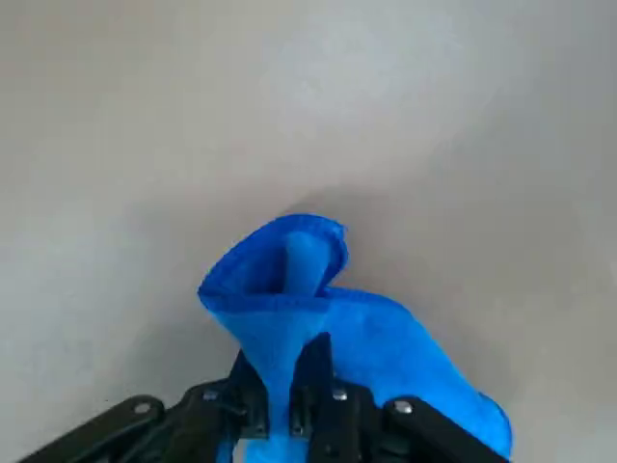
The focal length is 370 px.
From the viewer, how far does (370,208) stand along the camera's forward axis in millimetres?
191

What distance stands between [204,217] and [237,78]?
0.226 ft

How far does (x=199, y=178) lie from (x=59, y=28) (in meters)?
0.089

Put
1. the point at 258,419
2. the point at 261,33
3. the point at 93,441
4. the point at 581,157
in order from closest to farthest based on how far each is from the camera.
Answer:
the point at 93,441
the point at 258,419
the point at 261,33
the point at 581,157

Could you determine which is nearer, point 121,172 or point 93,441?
point 93,441

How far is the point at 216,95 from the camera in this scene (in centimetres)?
17.7

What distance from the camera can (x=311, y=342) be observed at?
13.4cm

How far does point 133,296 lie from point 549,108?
0.233 metres

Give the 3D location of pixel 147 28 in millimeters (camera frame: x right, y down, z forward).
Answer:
(-75, -95, 169)

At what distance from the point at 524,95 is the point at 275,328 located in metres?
0.167

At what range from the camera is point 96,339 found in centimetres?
19.7

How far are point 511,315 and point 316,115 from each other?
15.3cm

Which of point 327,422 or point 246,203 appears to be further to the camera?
point 246,203

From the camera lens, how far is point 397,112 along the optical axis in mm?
183

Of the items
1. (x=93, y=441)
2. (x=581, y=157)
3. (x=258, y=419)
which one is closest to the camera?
(x=93, y=441)

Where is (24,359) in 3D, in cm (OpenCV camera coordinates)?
(-15.3, 6.6, 19.7)

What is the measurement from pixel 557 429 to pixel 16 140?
1.103 ft

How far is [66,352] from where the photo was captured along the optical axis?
0.198 metres

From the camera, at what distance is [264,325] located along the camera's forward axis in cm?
12.5

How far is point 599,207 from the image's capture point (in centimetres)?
19.8

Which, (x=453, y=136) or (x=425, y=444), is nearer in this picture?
(x=425, y=444)

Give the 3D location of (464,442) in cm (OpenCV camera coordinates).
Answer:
(3.5, 4.7, 8.5)

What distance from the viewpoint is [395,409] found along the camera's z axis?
97 mm
